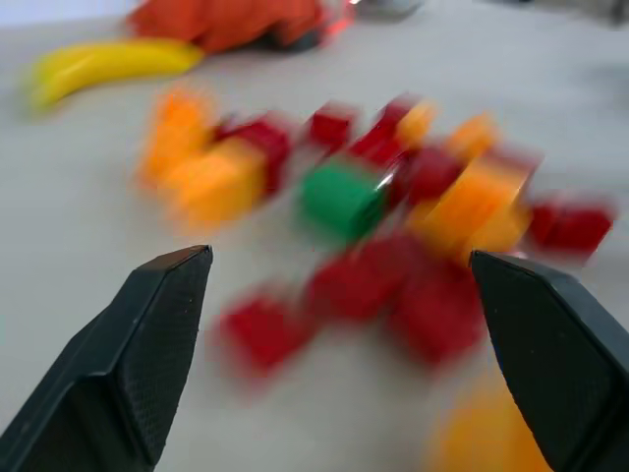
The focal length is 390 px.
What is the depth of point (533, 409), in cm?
7.5
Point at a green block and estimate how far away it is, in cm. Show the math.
Pixel: (341, 197)
Endpoints: (305, 175), (379, 220)
Apparent span = √((379 - 305)² + (220 - 175)²) = 87 px
True span ≈ 4.6 cm
Depth = focal length × true span / apparent span = 390 × 4.6 / 87 = 20.6 cm
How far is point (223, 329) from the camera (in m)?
0.136
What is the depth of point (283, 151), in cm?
21.9
